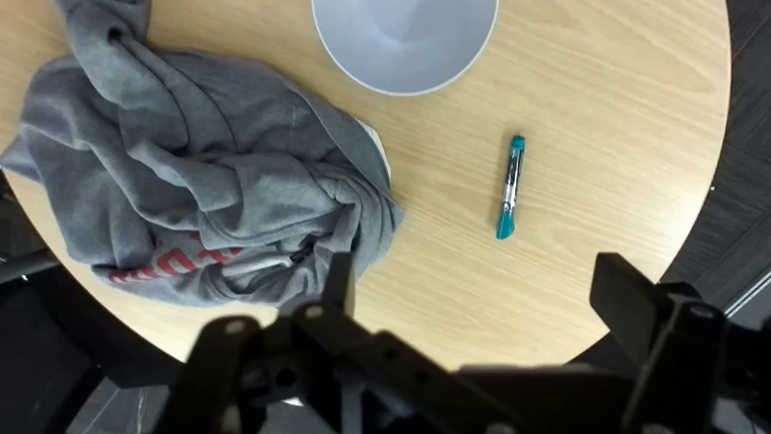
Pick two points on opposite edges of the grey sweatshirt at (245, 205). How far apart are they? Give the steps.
Real span ≈ 42.0 cm
Opposite edges: (29, 88), (363, 270)
Apparent span = √((363 − 29)² + (270 − 88)²) = 380 px
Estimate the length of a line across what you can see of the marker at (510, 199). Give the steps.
Real span ≈ 13.1 cm
Opposite edges: (504, 238), (521, 136)
Apparent span = √((521 − 504)² + (238 − 136)²) = 103 px
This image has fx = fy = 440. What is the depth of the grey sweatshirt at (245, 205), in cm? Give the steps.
Depth = focal length × real span / apparent span = 440 × 42.0 / 380 = 48.6 cm
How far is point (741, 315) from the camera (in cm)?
150.9
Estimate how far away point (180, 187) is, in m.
0.513
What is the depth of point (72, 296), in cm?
111.9
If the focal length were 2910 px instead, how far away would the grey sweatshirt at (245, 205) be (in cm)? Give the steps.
Depth = focal length × real span / apparent span = 2910 × 42.0 / 380 = 321.6 cm
